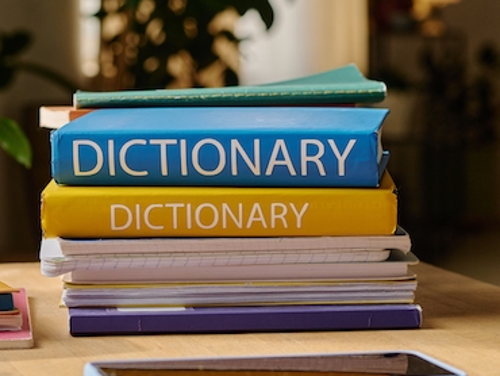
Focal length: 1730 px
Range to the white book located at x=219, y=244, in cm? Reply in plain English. It's 93.9 cm away.
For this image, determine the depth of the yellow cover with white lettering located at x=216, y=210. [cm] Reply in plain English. Roughly 93.7 cm.
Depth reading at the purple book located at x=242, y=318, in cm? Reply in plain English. Somewhere near 94.6 cm.
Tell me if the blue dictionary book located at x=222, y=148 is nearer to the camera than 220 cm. yes
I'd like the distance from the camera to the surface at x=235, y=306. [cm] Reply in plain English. Roughly 95.3 cm from the viewpoint.
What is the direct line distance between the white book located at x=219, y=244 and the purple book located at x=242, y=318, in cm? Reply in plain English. They're about 4.3 cm apart.
